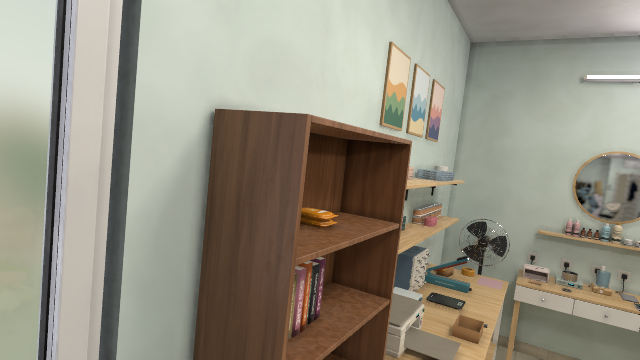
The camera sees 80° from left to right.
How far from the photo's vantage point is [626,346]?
3146mm

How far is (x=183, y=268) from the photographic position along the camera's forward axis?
100.1 cm

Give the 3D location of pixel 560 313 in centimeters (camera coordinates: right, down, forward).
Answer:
(211.2, 117.2, 337.5)

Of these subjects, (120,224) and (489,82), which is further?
(489,82)

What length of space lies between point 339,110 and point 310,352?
94.6 cm

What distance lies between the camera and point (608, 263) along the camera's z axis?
319.9 cm

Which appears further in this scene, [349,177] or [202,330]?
[349,177]

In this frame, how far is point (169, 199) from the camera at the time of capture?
0.934 m

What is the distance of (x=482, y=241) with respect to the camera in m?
3.359

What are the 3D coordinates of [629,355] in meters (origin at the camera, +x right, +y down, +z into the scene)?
(2.527, 1.433, 3.137)

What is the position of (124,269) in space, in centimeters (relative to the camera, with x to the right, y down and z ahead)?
(-43.5, 19.9, 85.5)

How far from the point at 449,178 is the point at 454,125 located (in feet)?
3.140

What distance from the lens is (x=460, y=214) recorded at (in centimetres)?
378.5

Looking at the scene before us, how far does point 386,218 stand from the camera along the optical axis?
159.5 cm

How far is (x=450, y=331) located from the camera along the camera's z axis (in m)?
2.047

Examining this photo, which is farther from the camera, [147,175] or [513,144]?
[513,144]

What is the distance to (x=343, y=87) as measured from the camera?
162.1cm

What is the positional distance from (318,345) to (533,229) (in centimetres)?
301.8

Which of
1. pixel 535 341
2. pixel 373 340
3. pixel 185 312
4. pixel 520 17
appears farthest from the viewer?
pixel 535 341

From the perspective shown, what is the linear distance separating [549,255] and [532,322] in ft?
2.086

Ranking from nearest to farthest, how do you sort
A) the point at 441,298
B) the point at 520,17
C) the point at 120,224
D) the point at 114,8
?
the point at 114,8, the point at 120,224, the point at 441,298, the point at 520,17

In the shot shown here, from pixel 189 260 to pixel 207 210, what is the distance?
13.9 centimetres

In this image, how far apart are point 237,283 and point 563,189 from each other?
3.336m
